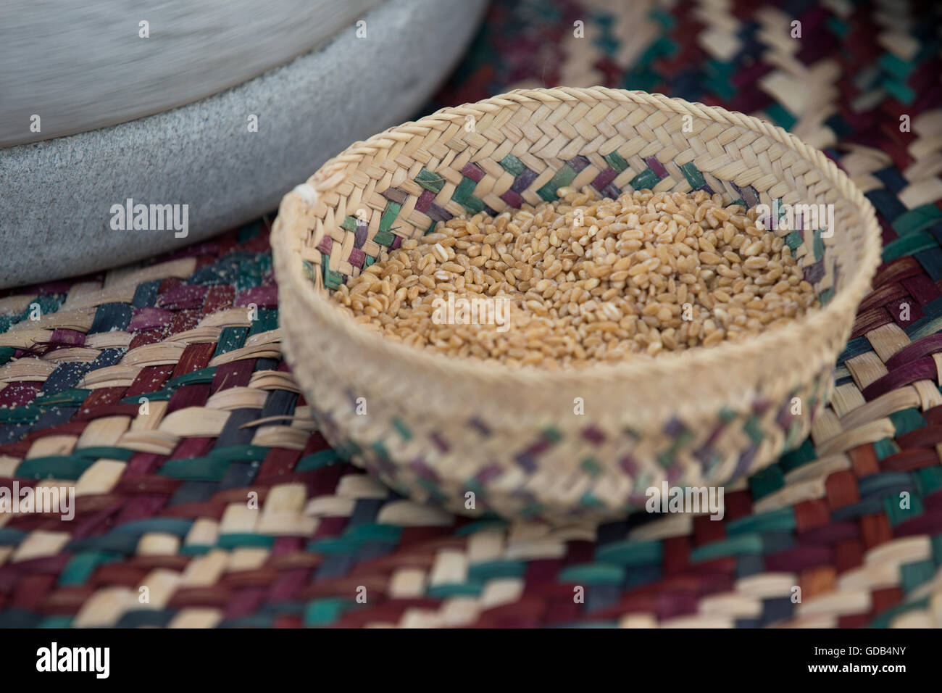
Question: How long would the basket rim at [587, 375] be if I held it up to a ruler? (in mm) No need to be exact.
Answer: 157

Question: is the round shallow basket at [531, 404] thinner than 300 millimetres across
Answer: yes

Question: What's the range from the camera to the round shallow basket at [531, 404]? (in mm) No need to be exact.
Answer: 362

Question: How far from the basket rim at [587, 375] is the pile of wheat grains at [585, 282]? (in mm) No need to be exact.
Answer: 89

Question: How far does the pile of wheat grains at [585, 282] lie from the point of view of this shot? (in mm) No need to be exact.
Answer: 442

Question: Estimate the actual length of the pile of wheat grains at [585, 282]. (in mm) No need to be exact.
Answer: 141

